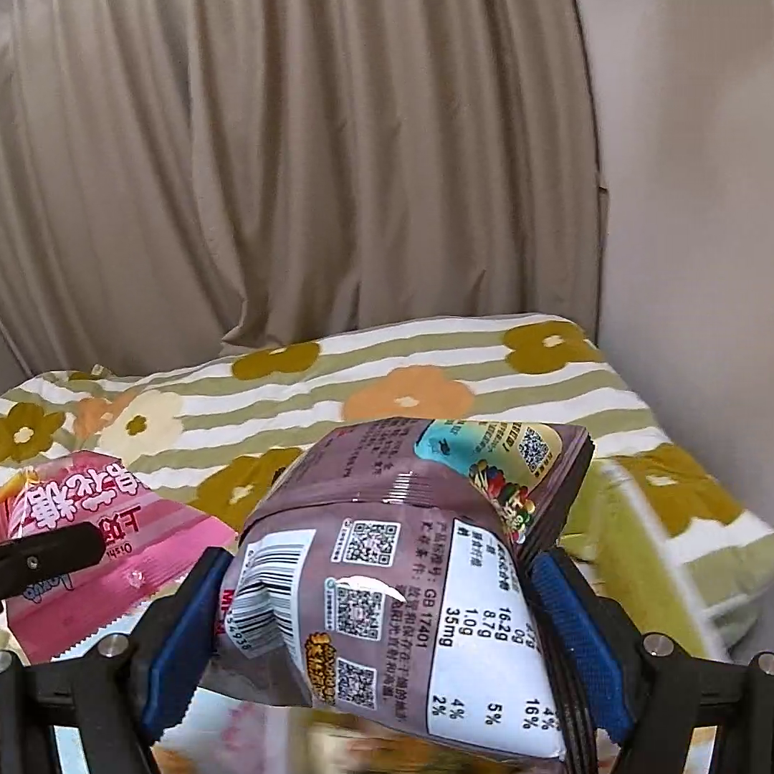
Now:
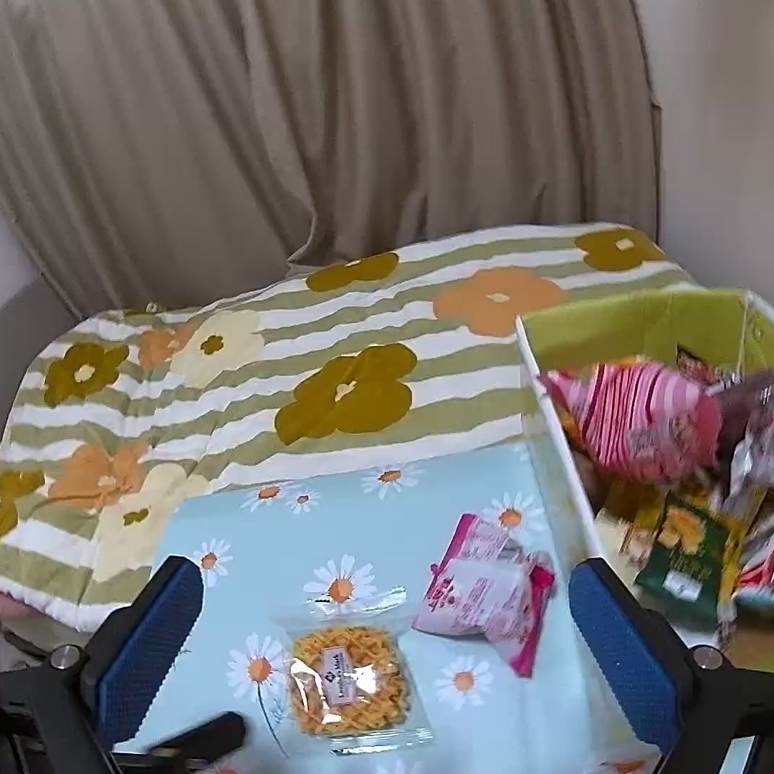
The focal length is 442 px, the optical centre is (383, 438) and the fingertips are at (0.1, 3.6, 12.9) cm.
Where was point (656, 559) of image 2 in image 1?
out of view
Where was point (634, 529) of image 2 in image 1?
[358, 742]
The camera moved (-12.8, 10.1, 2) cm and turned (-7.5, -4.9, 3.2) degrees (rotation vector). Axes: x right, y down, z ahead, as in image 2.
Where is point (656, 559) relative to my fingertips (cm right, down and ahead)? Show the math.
In image 1: out of view, so can't triangulate
Estimated depth ≈ 19.2 cm
Right of the camera ≈ 14.2 cm
Down from the camera ≈ 6.3 cm
Offset = (right, down, depth) − fingertips = (14.2, 6.3, 19.2) − (0.1, 3.6, 12.9) = (14.1, 2.7, 6.3) cm
Between the fingers? no
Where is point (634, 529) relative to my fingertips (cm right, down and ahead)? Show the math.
In image 1: (358, 742)
Lens distortion: too large to triangulate
Estimated depth ≈ 22.3 cm
Right of the camera ≈ 14.6 cm
Down from the camera ≈ 5.3 cm
Offset = (right, down, depth) − fingertips = (14.6, 5.3, 22.3) − (0.1, 3.6, 12.9) = (14.5, 1.7, 9.4) cm
Between the fingers? no
